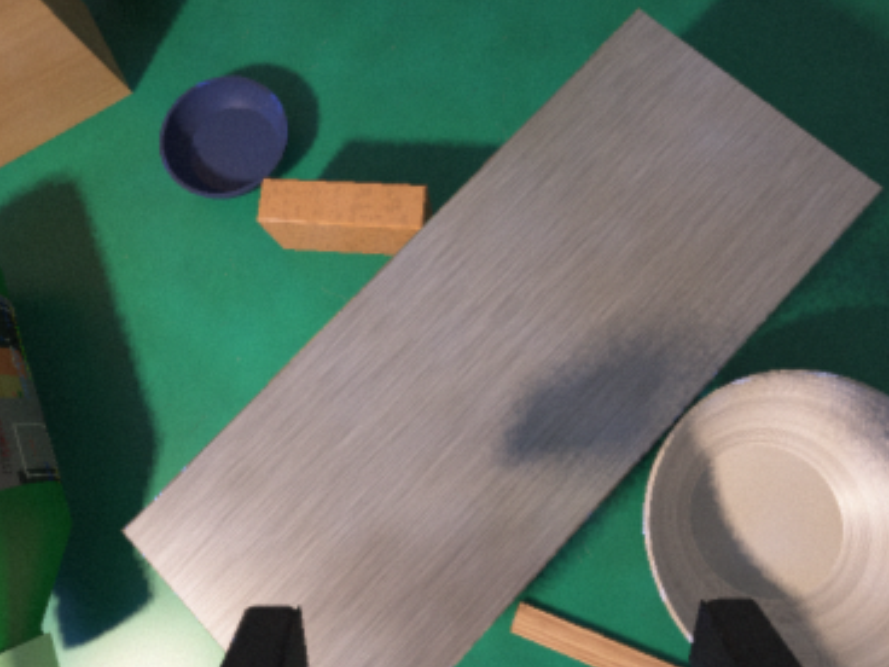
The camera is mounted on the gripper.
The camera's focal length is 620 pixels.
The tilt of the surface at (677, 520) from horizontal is 43 deg.
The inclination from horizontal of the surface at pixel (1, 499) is 59 deg.
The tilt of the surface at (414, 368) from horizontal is 0 deg.
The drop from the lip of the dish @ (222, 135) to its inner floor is 1.1 cm.
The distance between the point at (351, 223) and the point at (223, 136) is 8.7 cm.
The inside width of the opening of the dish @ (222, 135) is 5.0 cm.
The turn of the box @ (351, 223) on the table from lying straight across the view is 4 deg.
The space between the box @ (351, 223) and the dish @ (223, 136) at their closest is 1.1 cm.
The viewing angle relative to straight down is 10 deg.
